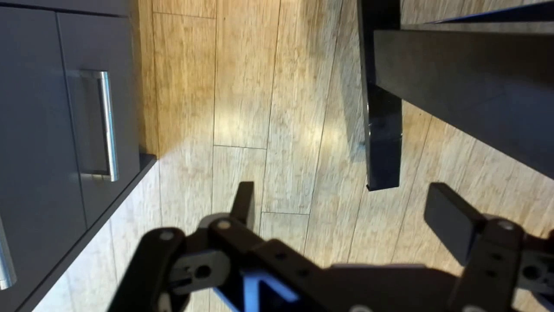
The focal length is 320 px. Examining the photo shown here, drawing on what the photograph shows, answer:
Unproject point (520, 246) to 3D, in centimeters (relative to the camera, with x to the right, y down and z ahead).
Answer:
(7.7, 2.9, 10.1)

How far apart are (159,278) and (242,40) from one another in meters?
0.703

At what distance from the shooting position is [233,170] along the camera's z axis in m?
0.834

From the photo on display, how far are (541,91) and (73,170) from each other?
0.525 metres

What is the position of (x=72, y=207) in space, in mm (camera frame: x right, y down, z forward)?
(-291, 70, 447)

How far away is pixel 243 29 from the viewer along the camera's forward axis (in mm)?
713

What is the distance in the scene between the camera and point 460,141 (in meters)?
0.839

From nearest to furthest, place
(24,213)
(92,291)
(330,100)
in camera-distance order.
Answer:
(24,213) < (330,100) < (92,291)

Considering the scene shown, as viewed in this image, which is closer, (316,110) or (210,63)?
(210,63)

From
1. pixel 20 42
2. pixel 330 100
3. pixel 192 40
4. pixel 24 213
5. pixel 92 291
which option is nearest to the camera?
pixel 20 42

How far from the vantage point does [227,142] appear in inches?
31.76

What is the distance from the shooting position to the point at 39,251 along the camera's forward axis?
38.4cm

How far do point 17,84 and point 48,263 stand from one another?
0.733ft

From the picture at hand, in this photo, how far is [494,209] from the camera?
92.2cm

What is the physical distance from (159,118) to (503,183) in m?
0.940

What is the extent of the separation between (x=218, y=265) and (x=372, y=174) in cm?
64.1

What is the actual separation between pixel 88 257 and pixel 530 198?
127.9 centimetres

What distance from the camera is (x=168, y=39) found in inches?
28.01

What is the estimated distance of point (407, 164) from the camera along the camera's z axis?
856mm

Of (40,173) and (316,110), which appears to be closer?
(40,173)

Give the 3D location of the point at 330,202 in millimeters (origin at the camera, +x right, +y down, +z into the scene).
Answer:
(142, 125, 886)

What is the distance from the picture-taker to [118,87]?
560 mm

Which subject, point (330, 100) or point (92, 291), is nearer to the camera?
point (330, 100)
